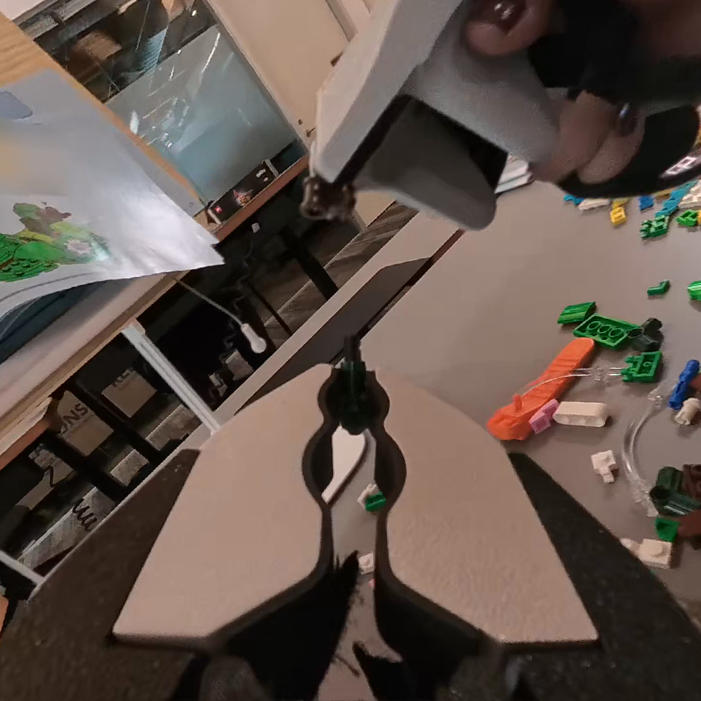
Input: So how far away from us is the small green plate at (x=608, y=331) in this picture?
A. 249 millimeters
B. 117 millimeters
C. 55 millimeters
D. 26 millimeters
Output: A. 249 millimeters
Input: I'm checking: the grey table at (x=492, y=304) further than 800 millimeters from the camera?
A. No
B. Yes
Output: A. No
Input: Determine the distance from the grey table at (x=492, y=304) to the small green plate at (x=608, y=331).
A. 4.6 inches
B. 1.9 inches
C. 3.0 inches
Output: A. 4.6 inches
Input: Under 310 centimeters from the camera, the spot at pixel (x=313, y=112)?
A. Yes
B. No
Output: B. No
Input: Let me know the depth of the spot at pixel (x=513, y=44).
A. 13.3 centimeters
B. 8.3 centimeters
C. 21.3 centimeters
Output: A. 13.3 centimeters
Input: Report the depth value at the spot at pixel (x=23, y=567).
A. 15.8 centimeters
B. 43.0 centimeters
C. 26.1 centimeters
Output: C. 26.1 centimeters
